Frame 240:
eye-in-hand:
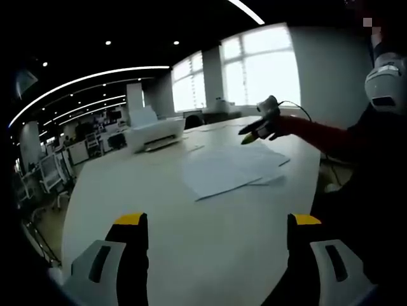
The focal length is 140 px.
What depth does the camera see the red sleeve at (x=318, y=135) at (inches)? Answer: Maybe 14 inches.
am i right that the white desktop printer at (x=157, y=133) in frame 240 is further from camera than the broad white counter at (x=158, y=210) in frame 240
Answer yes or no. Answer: yes
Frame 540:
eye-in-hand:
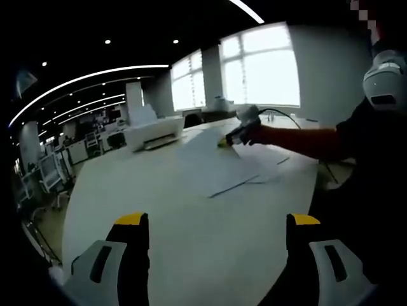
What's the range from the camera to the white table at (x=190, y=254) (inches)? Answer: That's 7 inches.
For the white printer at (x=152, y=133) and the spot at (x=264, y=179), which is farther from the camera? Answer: Probably the white printer at (x=152, y=133).
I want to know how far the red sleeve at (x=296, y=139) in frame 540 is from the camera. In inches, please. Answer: The camera is 15 inches from the red sleeve at (x=296, y=139) in frame 540.
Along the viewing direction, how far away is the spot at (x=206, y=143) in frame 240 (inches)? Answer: Its depth is about 32 inches.
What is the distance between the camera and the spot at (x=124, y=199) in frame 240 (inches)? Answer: 13 inches or so.
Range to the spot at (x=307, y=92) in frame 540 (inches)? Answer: The camera is 68 inches from the spot at (x=307, y=92) in frame 540.
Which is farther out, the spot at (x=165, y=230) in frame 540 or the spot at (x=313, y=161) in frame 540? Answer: The farther one is the spot at (x=313, y=161) in frame 540.
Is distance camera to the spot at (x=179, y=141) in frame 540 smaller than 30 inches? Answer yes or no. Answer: no
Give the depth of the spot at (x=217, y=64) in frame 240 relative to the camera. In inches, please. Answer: Maybe 111 inches.
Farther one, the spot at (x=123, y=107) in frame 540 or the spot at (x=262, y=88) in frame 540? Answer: The spot at (x=123, y=107) in frame 540 is further.
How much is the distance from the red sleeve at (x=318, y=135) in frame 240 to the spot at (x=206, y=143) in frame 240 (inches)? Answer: 24 inches
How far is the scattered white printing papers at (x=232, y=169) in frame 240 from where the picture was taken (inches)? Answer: It's about 18 inches away.
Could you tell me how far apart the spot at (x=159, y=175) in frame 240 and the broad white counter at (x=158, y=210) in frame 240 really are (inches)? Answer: That's roughly 8 inches.
